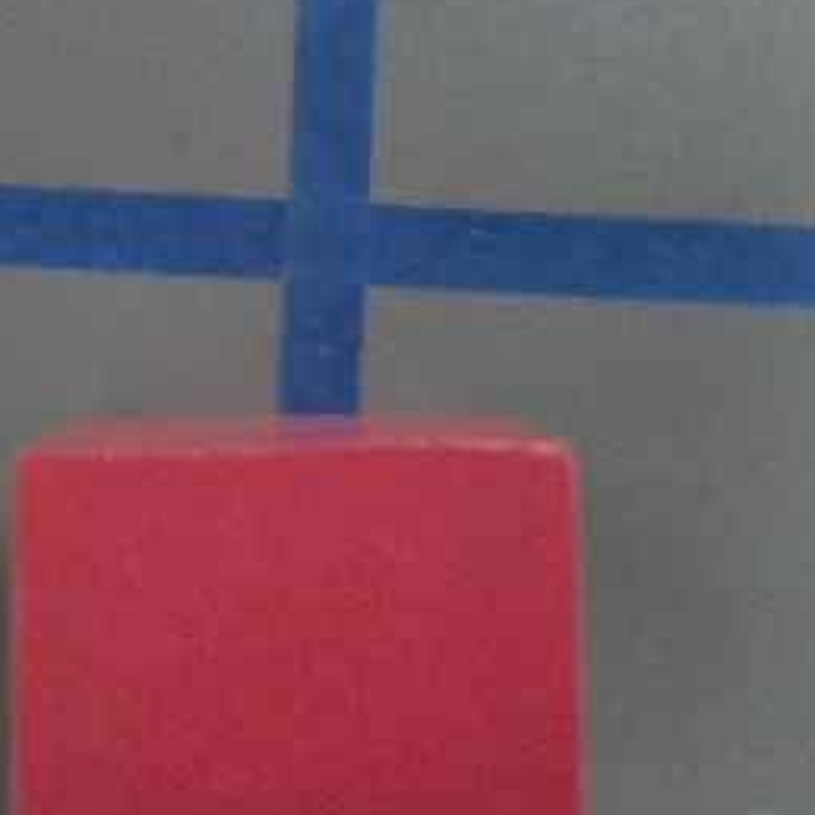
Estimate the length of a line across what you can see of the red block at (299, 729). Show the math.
Real size ≈ 5.0 cm
Edge pixels: (14, 729), (579, 729)
Size in the image = 579 − 14 = 565 px
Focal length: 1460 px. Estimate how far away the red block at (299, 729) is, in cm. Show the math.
Depth = focal length × real size / size in the image = 1460 × 5.0 / 565 = 12.9 cm
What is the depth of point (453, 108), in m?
0.179
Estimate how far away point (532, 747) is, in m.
0.129
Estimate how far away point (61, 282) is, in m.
0.180
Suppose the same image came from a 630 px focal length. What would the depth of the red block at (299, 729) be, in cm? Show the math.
Depth = focal length × real size / size in the image = 630 × 5.0 / 565 = 5.6 cm
